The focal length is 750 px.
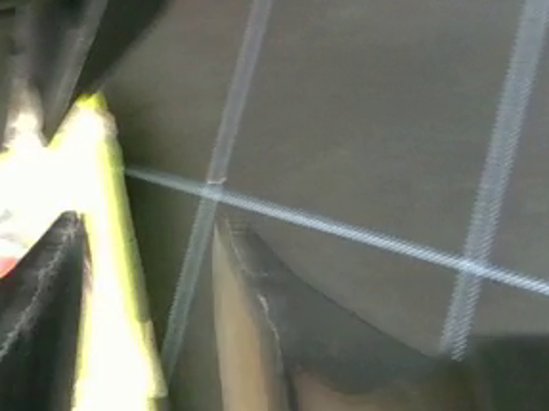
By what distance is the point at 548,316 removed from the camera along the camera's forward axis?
0.240 meters

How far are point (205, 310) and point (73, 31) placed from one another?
0.527 feet

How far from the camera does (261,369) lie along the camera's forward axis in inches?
3.62

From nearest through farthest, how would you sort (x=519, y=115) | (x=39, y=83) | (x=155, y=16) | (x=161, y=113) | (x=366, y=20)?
(x=155, y=16) → (x=39, y=83) → (x=519, y=115) → (x=366, y=20) → (x=161, y=113)

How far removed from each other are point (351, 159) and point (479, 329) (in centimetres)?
7.3

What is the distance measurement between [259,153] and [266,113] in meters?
0.016

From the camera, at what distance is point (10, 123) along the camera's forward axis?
0.189m

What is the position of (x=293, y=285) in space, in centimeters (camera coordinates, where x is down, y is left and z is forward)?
(1.1, -0.2, 10.9)

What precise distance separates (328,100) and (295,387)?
0.224m

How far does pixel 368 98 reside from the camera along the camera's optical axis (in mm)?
279

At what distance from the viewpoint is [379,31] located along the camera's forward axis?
28.1 centimetres

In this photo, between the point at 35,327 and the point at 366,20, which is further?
the point at 366,20

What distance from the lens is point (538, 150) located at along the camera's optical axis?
0.247 meters

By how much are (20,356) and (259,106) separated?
23.0 cm

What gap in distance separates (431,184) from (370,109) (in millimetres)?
36

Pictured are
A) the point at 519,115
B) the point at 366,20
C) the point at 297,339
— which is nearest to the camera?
the point at 297,339

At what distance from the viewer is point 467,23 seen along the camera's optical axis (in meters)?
0.264

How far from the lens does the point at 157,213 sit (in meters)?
0.323

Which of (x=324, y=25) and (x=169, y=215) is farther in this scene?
(x=169, y=215)

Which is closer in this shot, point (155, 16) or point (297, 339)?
point (297, 339)

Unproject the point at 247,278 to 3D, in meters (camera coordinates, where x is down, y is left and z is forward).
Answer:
(0.010, 0.004, 0.111)

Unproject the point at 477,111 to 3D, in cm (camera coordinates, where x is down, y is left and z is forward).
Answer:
(-3.2, -6.6, 25.8)

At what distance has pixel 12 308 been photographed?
9.6cm
